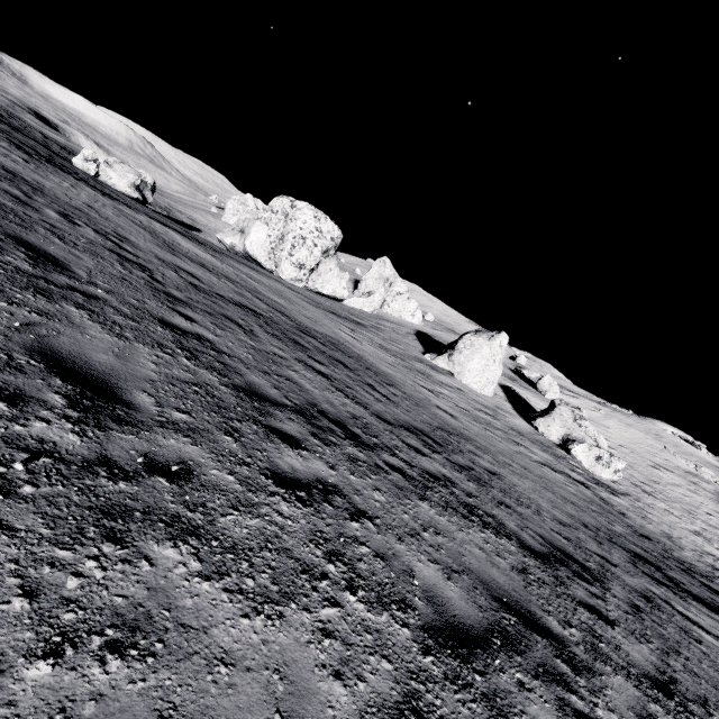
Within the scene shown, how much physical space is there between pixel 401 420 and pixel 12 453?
8.46 meters

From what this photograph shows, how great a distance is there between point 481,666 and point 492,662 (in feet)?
0.73

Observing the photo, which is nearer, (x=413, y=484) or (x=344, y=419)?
(x=413, y=484)

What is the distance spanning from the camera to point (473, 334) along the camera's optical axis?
27.6 m

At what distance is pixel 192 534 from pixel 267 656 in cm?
99

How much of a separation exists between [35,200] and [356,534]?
1160cm

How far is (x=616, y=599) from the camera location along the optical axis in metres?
6.99

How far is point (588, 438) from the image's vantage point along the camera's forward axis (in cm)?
2212

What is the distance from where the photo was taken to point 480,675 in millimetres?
3113

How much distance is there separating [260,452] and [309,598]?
1857 mm

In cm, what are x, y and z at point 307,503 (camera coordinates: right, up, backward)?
(-57, -157, -390)

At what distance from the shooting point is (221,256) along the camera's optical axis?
22.4m

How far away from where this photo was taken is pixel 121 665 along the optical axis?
177 centimetres

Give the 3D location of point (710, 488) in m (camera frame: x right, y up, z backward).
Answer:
(31.98, -11.72, -32.75)

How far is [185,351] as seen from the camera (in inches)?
230

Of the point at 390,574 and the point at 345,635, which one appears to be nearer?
the point at 345,635

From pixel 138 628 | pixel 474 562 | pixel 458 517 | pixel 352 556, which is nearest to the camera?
pixel 138 628

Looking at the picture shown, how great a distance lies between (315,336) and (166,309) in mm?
7683

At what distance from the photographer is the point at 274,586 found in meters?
2.70

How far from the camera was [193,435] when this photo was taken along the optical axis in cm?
383

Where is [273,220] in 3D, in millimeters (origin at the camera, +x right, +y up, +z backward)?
(-8038, 12977, -33625)

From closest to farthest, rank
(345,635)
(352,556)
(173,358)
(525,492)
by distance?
(345,635), (352,556), (173,358), (525,492)

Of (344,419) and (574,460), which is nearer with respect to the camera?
(344,419)
